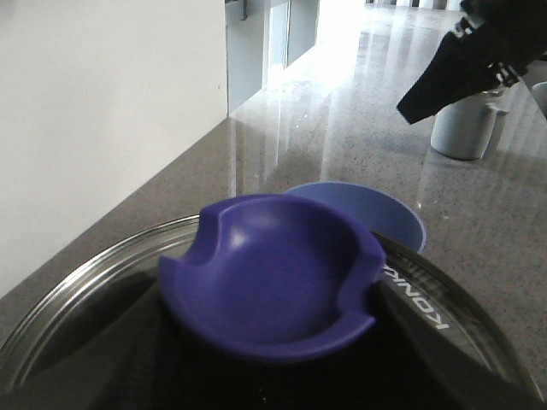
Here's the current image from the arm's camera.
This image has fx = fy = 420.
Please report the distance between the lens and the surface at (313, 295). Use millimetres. ~117 millimetres
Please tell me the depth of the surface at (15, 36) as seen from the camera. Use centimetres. ~34.3 centimetres
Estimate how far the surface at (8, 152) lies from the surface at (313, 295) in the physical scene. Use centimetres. ~34.1 centimetres
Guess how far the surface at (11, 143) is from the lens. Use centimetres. ~35.9 centimetres
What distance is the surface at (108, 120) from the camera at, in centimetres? ~46.9 centimetres
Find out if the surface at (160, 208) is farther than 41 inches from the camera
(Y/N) N
